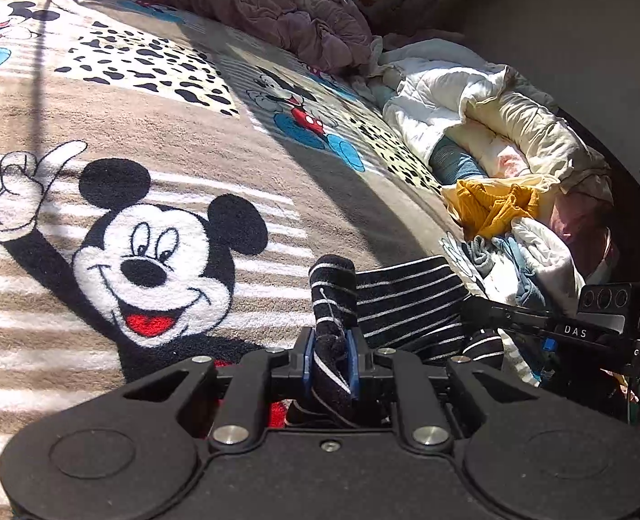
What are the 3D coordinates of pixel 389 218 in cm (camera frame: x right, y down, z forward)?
(10.1, -6.0, 48.5)

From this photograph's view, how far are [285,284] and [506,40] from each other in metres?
1.861

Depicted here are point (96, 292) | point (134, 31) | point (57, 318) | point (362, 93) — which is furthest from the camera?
point (362, 93)

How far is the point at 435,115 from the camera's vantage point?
935 mm

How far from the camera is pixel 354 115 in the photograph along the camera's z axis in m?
0.854

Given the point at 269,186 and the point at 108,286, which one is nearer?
the point at 108,286

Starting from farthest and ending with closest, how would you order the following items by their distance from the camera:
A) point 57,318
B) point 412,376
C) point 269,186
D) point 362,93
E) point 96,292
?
point 362,93, point 269,186, point 96,292, point 57,318, point 412,376

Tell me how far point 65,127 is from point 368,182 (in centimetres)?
45.6

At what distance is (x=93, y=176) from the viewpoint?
0.219 metres

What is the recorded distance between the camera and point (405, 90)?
1037 millimetres

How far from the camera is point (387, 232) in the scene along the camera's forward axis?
449 mm

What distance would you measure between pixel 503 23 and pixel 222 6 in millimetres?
1460

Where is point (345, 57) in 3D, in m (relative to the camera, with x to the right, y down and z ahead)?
(0.093, -0.770, 1.129)

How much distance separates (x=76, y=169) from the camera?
211mm

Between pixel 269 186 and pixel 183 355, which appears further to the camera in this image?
pixel 269 186

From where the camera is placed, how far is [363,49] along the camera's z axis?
45.75 inches

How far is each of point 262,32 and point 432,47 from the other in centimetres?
64.9

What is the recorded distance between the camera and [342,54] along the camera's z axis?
111.2 cm

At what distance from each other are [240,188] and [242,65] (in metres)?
0.474

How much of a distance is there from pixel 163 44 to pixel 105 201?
1.531ft

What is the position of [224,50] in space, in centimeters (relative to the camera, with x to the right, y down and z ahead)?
(-22.1, -47.6, 64.5)

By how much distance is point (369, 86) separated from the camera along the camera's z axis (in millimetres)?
1182

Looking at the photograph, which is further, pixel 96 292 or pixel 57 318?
pixel 96 292
